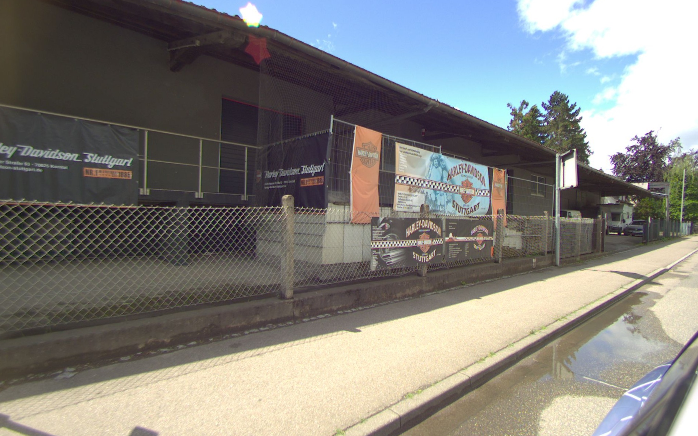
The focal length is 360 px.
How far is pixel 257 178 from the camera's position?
6.72 metres

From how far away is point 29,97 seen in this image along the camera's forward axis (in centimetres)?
675

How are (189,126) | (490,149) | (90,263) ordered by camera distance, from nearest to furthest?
1. (90,263)
2. (189,126)
3. (490,149)

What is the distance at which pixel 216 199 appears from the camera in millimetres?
7561

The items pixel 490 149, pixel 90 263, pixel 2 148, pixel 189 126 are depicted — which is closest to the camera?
pixel 2 148

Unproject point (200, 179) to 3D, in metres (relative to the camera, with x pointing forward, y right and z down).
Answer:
(8.96, -3.68, -0.93)

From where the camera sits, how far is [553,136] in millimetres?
62406

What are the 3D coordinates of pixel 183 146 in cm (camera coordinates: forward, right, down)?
(868, -399, -165)

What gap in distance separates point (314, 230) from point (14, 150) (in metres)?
4.73

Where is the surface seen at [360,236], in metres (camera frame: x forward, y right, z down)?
(6.91, 0.22, 0.34)

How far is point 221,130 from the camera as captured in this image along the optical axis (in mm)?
9602

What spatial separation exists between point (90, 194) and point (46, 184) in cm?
58

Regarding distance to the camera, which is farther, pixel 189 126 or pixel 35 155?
pixel 189 126

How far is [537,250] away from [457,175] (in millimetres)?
5002

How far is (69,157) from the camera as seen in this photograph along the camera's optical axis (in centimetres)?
586

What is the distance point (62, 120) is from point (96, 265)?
254cm

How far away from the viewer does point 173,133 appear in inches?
335

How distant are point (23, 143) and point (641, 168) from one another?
270 ft

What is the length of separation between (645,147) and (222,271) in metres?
79.7

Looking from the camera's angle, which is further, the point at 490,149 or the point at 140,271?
the point at 490,149

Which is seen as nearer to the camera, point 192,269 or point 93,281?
point 93,281

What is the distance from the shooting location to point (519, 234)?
11686mm

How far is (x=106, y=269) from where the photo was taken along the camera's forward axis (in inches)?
252
